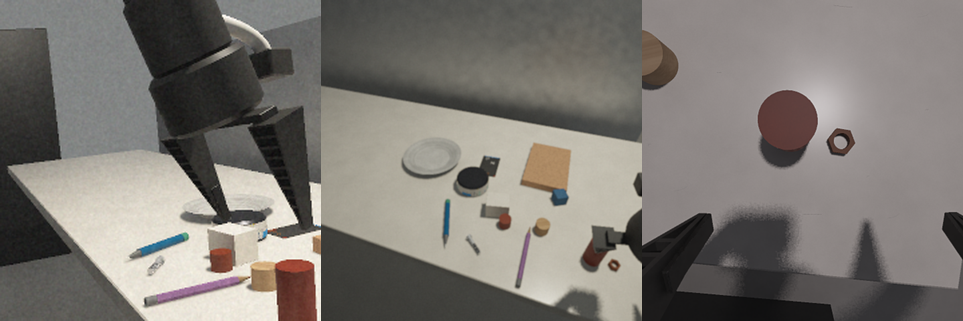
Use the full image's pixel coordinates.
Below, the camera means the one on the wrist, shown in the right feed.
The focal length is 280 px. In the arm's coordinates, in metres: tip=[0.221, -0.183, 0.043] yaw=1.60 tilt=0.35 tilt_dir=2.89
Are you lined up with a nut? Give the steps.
Nut: pixel (848, 136)
Where the gripper would land: (813, 189)
Error right in the picture ≈ 0.028 m
Error up in the picture ≈ 0.042 m
Picture right, in the arm's axes = (cos(yaw), sin(yaw)) = (cos(1.60), sin(1.60)) = (-0.029, 1.000)
Picture up, in the arm's axes = (-sin(yaw), cos(yaw)) = (-1.000, -0.029)
Move = error right * picture right + error up * picture up = 0.028 * (-0.029, 1.000) + 0.042 * (-1.000, -0.029) = (-0.043, 0.027) m
Goal = tip + move = (0.221, -0.183) + (-0.043, 0.027) = (0.178, -0.156) m
Length of the move = sqrt((-0.043)^2 + 0.027^2) = 0.051 m
Lined up (within 0.02 m)? 0.051 >= 0.02, so no
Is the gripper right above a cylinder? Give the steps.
Cylinder: pixel (788, 120)
Where the gripper would land: (813, 189)
Error right in the picture ≈ -0.019 m
Error up in the picture ≈ 0.048 m
Picture right, in the arm's axes = (cos(yaw), sin(yaw)) = (cos(1.60), sin(1.60)) = (-0.029, 1.000)
Picture up, in the arm's axes = (-sin(yaw), cos(yaw)) = (-1.000, -0.029)
Move = error right * picture right + error up * picture up = -0.019 * (-0.029, 1.000) + 0.048 * (-1.000, -0.029) = (-0.047, -0.020) m
Goal = tip + move = (0.221, -0.183) + (-0.047, -0.020) = (0.174, -0.203) m
Length of the move = sqrt((-0.047)^2 + (-0.020)^2) = 0.051 m
Lined up (within 0.02 m)? 0.051 >= 0.02, so no
